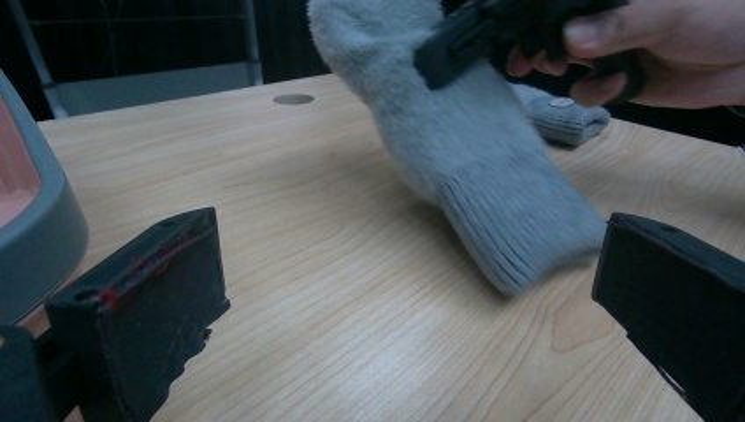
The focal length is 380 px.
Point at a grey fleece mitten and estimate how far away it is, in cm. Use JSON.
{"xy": [459, 136], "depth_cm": 20.0}
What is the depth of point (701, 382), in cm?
6.5
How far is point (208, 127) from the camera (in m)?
0.377
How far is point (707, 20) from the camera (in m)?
0.177
